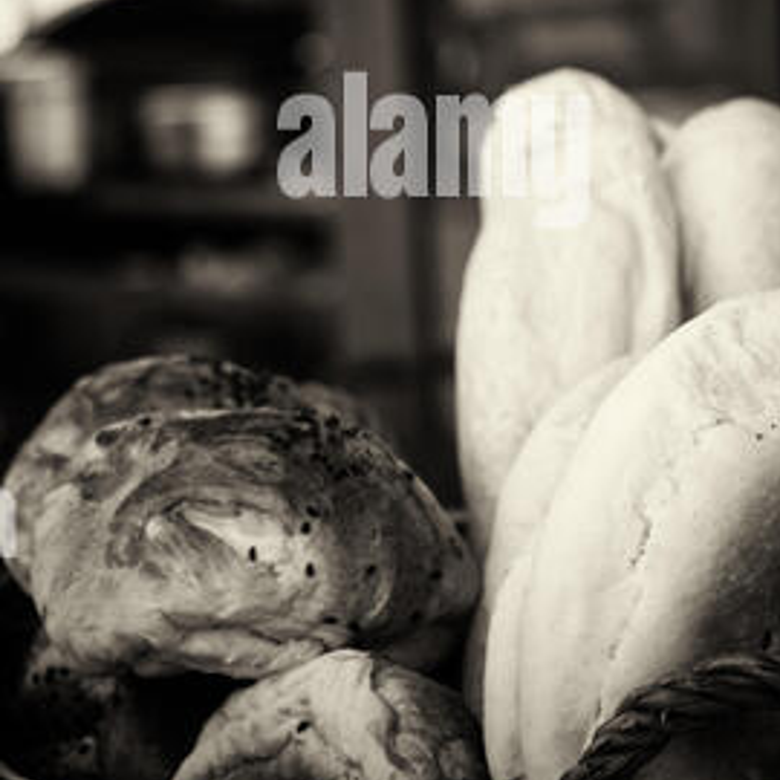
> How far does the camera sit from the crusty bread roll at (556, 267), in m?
Somewhere near 0.795 m.
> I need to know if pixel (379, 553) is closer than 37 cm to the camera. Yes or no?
no
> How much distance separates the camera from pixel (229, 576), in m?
0.717 m or so.
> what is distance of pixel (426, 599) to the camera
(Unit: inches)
That's 29.2 in.
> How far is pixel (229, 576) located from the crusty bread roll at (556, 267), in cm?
I'd say 15.8 cm.
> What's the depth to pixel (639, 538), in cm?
Approximately 69.1 cm.
